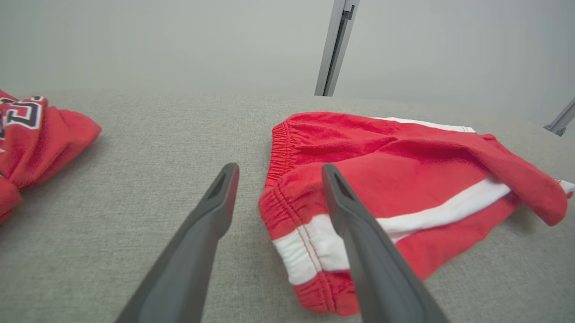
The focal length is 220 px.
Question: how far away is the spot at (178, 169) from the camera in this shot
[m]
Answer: 0.21 metres

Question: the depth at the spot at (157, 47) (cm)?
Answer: 58 centimetres

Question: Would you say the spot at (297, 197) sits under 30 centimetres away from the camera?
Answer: yes

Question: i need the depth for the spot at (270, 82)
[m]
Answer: 0.67 metres

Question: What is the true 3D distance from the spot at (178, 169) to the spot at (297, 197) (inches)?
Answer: 5 inches

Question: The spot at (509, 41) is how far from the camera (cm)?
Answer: 66 centimetres

